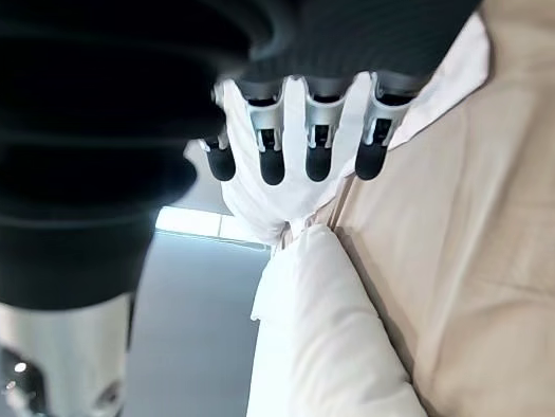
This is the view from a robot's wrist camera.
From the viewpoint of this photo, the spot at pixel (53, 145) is 0.05 m away.
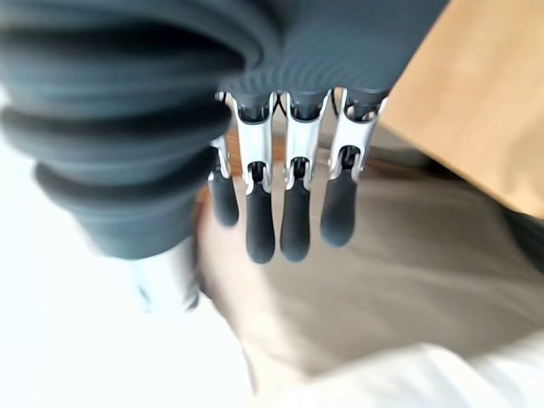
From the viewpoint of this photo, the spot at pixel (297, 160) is 0.13 m away.
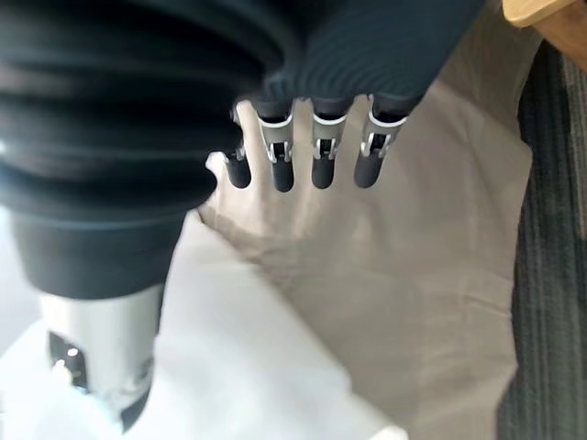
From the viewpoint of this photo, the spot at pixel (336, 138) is 0.15 m away.
